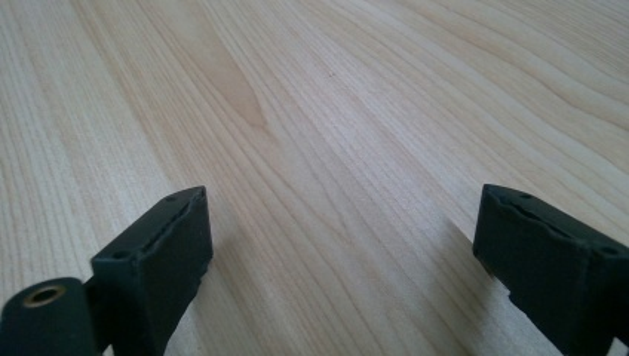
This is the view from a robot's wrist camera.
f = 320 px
**Give the depth of the spot at (x=573, y=206) relative to the camera. (Unit: centimeters)**
From where the picture was taken, the spot at (x=573, y=206) is about 10.6 centimeters away.

**Depth estimate for the spot at (x=301, y=285), please. (Unit: centimeters)**
From the look of it, the spot at (x=301, y=285) is 9.4 centimeters from the camera.

**how far away is the spot at (x=551, y=192) from the spot at (x=573, y=206)
(Unit: centimeters)**
Measured in 3D, the distance from the spot at (x=573, y=206) to the spot at (x=551, y=192) is 0.8 centimeters.

